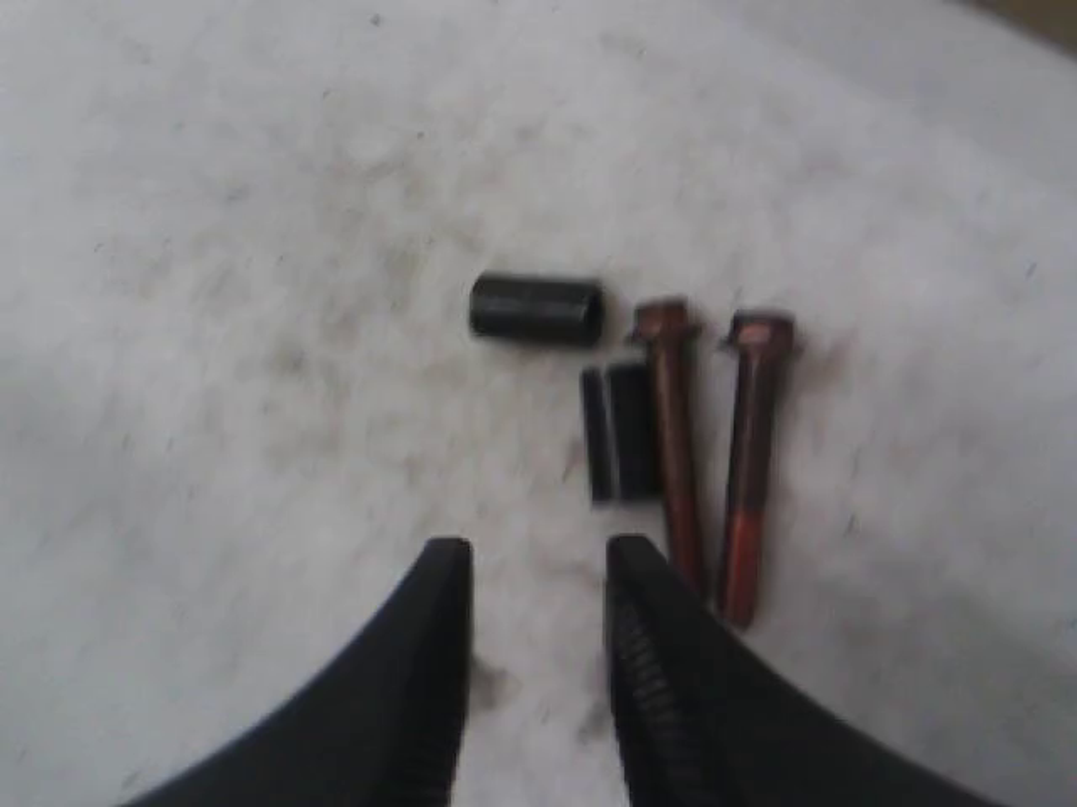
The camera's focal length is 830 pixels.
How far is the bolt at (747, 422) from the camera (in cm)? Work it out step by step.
Physical span ~ 7.5 cm
Opposite edges: (720, 607), (764, 310)
Span in the image = sqrt((764 - 720)**2 + (607 - 310)**2) = 300 px
Depth = focal length * physical span / span in the image = 830 * 7.5 / 300 = 20.8 cm
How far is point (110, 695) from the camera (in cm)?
26.2
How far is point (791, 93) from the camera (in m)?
0.22
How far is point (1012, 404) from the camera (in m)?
0.20
